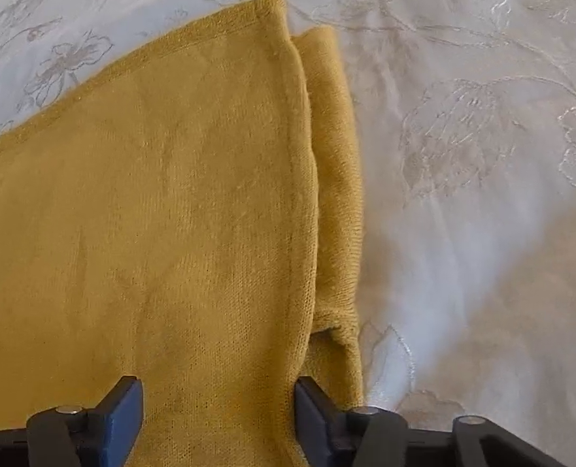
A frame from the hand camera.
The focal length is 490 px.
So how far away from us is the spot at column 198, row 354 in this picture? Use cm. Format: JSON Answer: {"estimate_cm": 17.0}
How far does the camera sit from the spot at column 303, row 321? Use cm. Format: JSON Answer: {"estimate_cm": 16.0}
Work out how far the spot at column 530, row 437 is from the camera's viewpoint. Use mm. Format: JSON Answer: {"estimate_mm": 125}
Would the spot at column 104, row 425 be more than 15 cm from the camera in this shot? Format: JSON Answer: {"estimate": false}
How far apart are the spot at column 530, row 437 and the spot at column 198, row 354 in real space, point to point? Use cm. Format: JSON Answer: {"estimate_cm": 11.7}
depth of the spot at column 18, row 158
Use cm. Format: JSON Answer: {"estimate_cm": 26.4}
